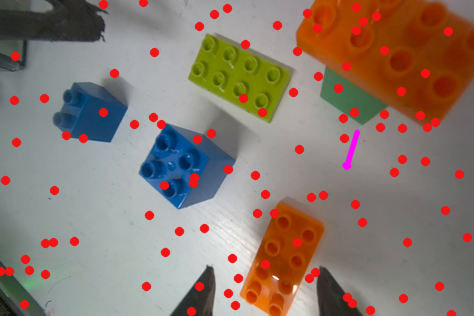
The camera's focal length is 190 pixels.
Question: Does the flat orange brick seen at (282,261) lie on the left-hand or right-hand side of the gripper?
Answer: right

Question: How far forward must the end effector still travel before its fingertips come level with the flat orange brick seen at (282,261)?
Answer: 1.9 centimetres

